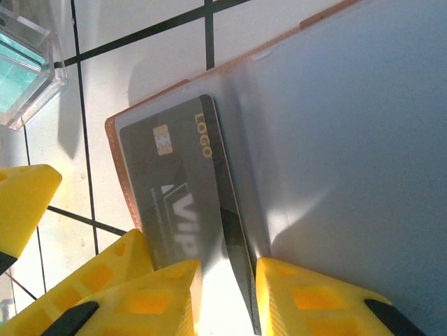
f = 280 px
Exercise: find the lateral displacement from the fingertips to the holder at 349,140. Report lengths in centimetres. 3.2 cm right.
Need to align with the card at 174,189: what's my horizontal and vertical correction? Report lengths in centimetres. 2.1 cm left, then 1.8 cm up.
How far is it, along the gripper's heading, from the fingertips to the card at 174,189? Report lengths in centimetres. 2.4 cm.
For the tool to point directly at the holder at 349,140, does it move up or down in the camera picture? Up.
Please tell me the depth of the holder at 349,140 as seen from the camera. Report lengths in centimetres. 7.4 cm.
